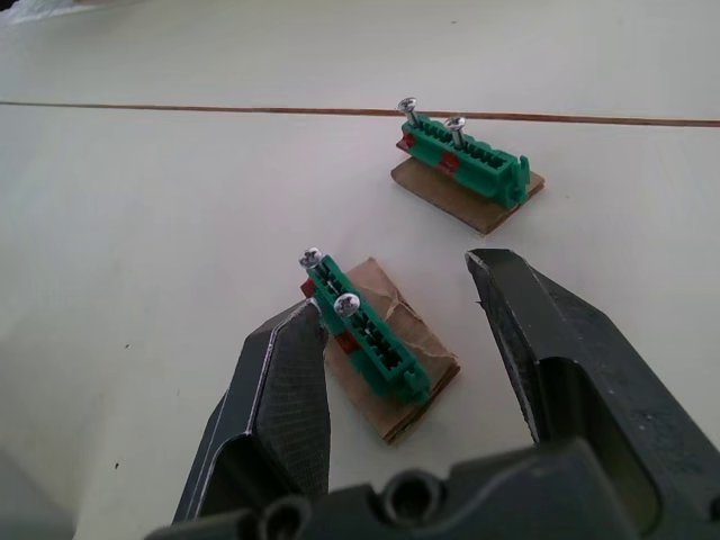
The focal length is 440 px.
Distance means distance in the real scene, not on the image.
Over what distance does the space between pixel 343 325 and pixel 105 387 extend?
0.334 ft

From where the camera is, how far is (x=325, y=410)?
8.8 cm

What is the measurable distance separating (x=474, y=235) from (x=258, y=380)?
98 millimetres

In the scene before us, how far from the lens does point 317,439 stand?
79mm

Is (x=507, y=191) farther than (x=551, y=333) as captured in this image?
Yes

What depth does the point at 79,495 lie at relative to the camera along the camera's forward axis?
0.138m

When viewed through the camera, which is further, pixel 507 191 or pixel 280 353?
pixel 507 191

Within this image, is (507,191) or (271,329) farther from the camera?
(507,191)

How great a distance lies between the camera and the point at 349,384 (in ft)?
0.408

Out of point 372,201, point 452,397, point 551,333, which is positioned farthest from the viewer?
point 372,201

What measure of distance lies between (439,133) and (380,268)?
5.3 centimetres

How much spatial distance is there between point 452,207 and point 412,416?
0.073 meters

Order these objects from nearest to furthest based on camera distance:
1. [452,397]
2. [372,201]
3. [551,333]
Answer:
[551,333]
[452,397]
[372,201]

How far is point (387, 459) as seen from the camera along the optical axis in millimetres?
113

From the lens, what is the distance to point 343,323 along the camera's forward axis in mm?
120

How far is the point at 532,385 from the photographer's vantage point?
64 mm

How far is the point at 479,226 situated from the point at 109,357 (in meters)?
0.146

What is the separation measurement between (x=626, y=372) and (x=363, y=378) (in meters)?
0.073

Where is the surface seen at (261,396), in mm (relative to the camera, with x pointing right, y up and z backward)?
(-15, -20, -68)

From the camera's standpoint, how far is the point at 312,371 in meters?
0.087

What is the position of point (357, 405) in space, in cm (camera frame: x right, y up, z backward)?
(-0.1, -3.8, -12.1)

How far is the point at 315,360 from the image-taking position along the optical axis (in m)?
0.091

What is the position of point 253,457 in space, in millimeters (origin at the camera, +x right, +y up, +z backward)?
(-16, -28, -63)
